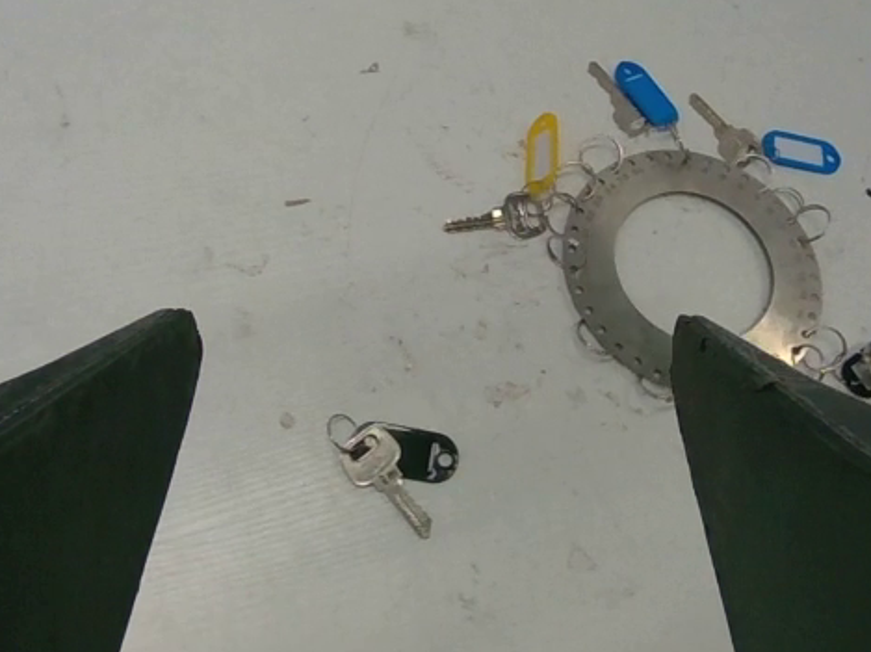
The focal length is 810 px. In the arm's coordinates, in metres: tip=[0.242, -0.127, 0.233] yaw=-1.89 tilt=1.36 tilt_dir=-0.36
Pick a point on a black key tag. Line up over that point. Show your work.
Black key tag: at (428, 450)
Where the gripper would land: (364, 508)
Error right in the picture ≈ 0.027 m
Error up in the picture ≈ 0.026 m
Picture right, in the arm's axes = (cos(yaw), sin(yaw)) = (cos(-1.89), sin(-1.89)) = (-0.314, -0.949)
Picture up, in the arm's axes = (-sin(yaw), cos(yaw)) = (0.949, -0.314)
Move = error right * picture right + error up * picture up = 0.027 * (-0.314, -0.949) + 0.026 * (0.949, -0.314) = (0.016, -0.034) m
Goal = tip + move = (0.242, -0.127) + (0.016, -0.034) = (0.258, -0.161) m
Distance to move = sqrt(0.016^2 + (-0.034)^2) = 0.038 m
Already lined up (within 0.02 m)? 0.038 >= 0.02, so no
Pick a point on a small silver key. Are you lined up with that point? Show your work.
Small silver key: at (630, 123)
Where the gripper would land: (364, 508)
Error right in the picture ≈ 0.139 m
Error up in the picture ≈ 0.214 m
Picture right, in the arm's axes = (cos(yaw), sin(yaw)) = (cos(-1.89), sin(-1.89)) = (-0.314, -0.949)
Picture up, in the arm's axes = (-sin(yaw), cos(yaw)) = (0.949, -0.314)
Move = error right * picture right + error up * picture up = 0.139 * (-0.314, -0.949) + 0.214 * (0.949, -0.314) = (0.159, -0.199) m
Goal = tip + move = (0.242, -0.127) + (0.159, -0.199) = (0.401, -0.326) m
Distance to move = sqrt(0.159^2 + (-0.199)^2) = 0.255 m
Lined up (within 0.02 m)? 0.255 >= 0.02, so no
